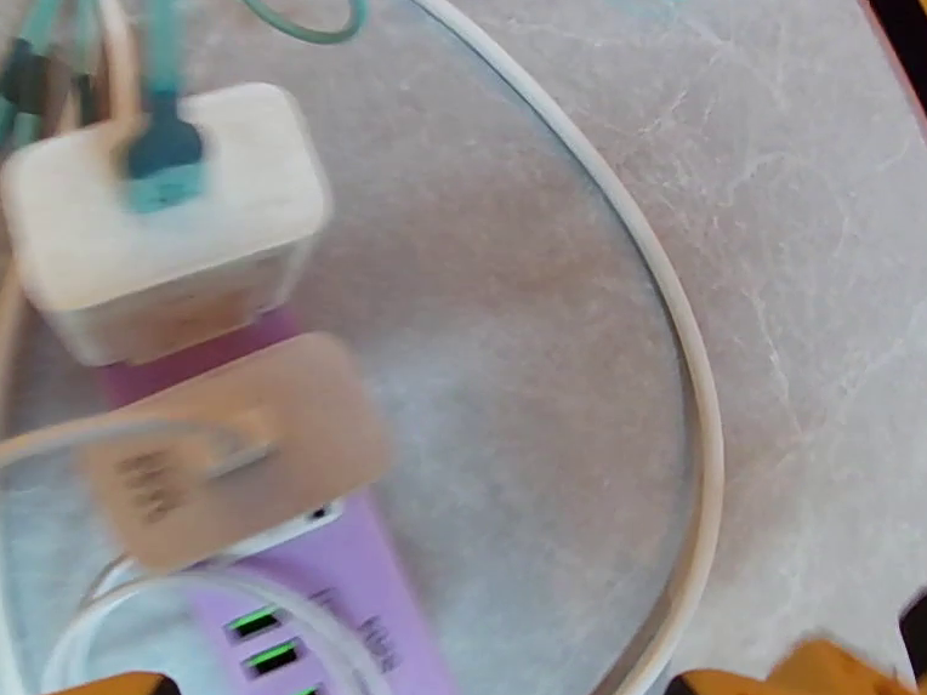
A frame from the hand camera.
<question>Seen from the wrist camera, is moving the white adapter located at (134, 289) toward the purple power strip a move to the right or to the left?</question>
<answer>Right</answer>
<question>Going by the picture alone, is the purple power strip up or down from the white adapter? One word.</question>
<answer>Down</answer>
